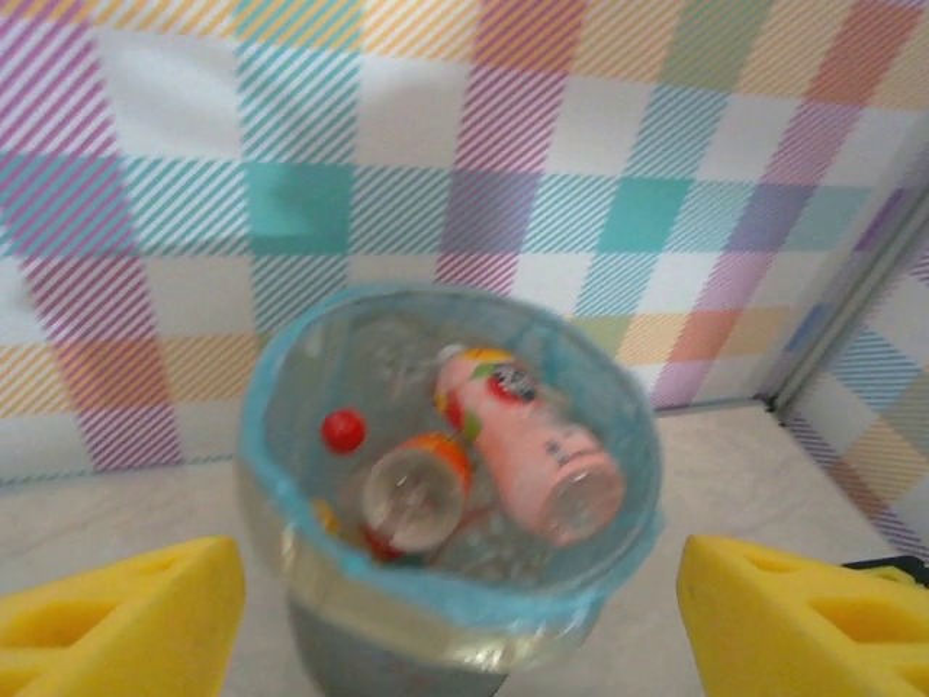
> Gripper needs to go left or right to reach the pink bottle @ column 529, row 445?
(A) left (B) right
B
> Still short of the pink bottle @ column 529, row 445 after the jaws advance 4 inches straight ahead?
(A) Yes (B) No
A
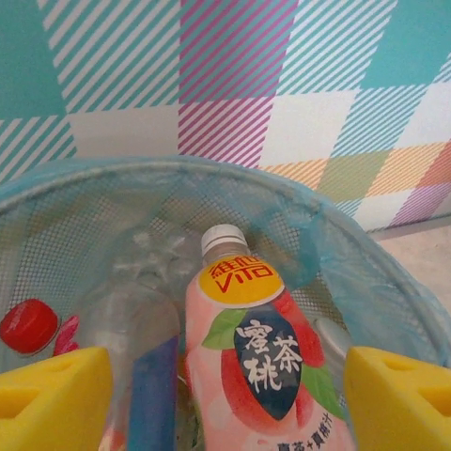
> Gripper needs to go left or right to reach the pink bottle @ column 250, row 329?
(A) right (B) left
A
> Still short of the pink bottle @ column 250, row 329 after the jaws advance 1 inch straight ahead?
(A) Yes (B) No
A
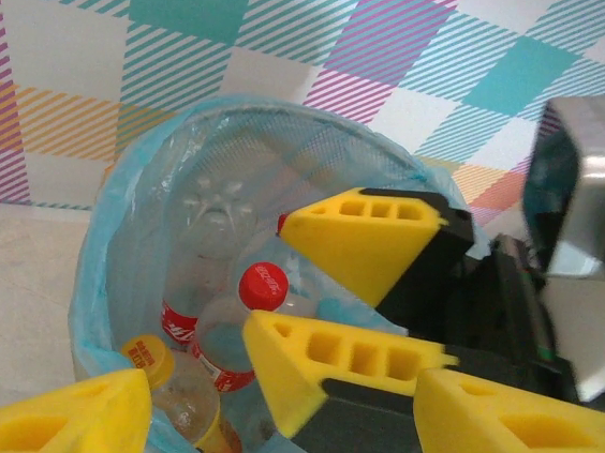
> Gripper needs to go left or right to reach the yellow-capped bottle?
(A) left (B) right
A
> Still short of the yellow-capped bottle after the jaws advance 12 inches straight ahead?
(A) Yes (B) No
B
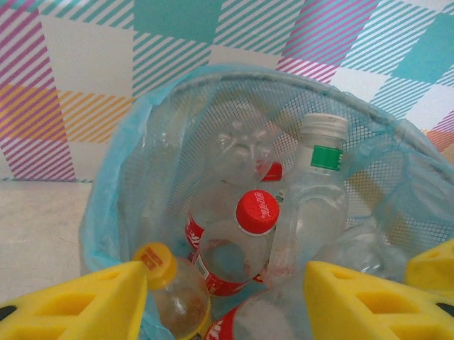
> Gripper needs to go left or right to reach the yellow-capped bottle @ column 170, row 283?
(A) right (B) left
B
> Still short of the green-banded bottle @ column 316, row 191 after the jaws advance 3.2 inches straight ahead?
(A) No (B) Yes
B
